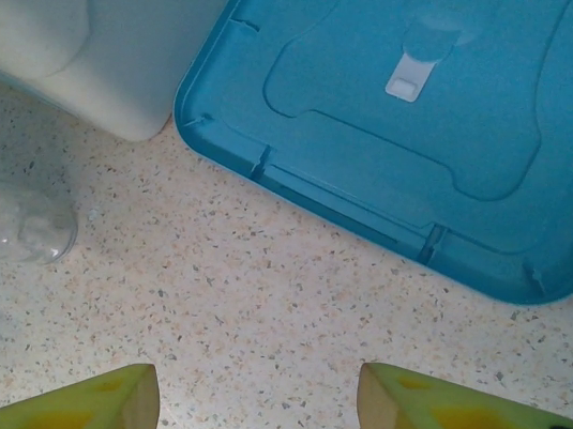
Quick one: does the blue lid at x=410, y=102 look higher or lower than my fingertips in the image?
higher
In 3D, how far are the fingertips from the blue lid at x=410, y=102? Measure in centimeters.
20 cm
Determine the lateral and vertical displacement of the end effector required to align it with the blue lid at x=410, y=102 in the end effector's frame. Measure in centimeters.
right by 9 cm and up by 3 cm
